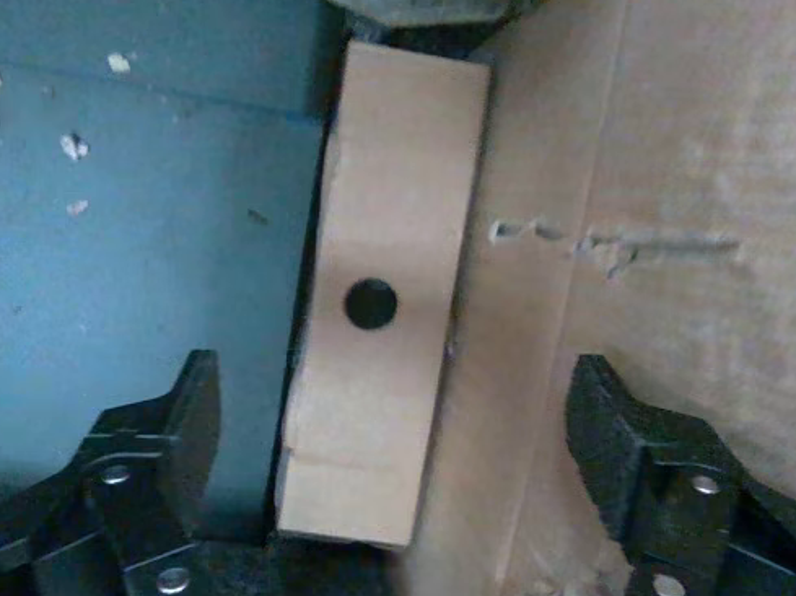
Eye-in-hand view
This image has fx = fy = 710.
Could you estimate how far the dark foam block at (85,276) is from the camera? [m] The z-distance from the camera to the dark foam block at (85,276) is 0.278 m.
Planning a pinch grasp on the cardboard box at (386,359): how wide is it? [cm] The real width of the cardboard box at (386,359) is roughly 4.9 cm.
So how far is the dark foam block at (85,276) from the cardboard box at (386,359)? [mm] From the dark foam block at (85,276) to the cardboard box at (386,359) it is 125 mm.
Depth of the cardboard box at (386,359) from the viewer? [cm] The depth of the cardboard box at (386,359) is 24.9 cm.
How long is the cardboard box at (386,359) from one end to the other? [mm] Measured along its longest side, the cardboard box at (386,359) is about 171 mm.
